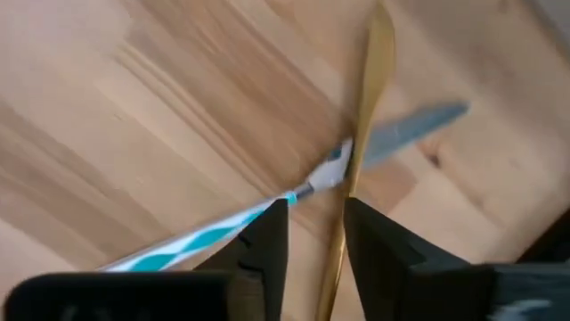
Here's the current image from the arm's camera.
> How far must I translate sideways so my jaws align with the slim plastic-handled utensil @ (396, 134)?
0.049 meters right
> In the robot's wrist image, does the tool tip move up or down to aim at the slim plastic-handled utensil @ (396, 134)?
Up
